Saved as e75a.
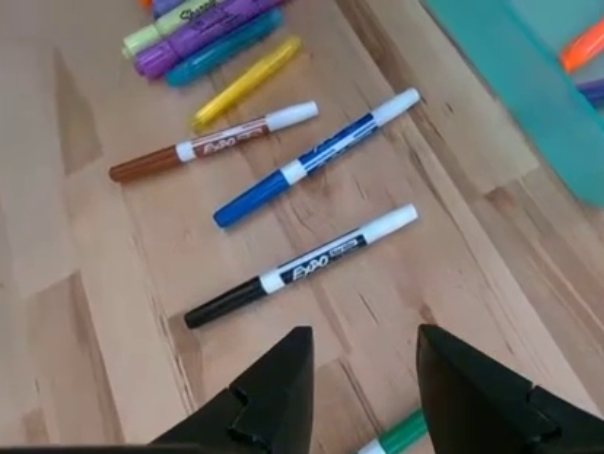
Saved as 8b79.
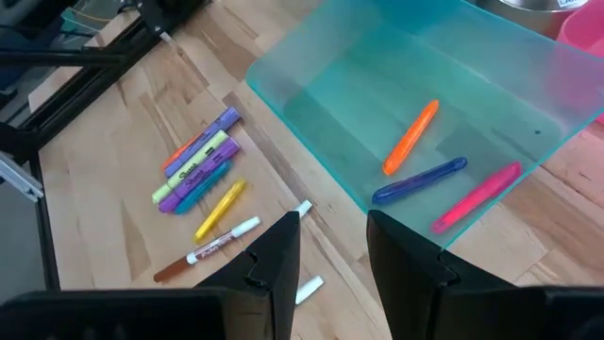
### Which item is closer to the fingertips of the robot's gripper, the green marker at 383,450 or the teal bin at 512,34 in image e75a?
green marker

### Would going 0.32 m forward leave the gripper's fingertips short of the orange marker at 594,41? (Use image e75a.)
no

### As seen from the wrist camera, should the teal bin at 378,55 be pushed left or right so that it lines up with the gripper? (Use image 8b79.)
left

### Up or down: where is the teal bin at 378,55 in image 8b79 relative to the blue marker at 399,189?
up

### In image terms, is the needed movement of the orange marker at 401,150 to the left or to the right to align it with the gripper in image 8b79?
left

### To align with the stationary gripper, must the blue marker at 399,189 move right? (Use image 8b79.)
no

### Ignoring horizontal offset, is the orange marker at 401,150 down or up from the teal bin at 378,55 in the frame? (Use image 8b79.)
down

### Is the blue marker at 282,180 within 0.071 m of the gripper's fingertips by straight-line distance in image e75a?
no

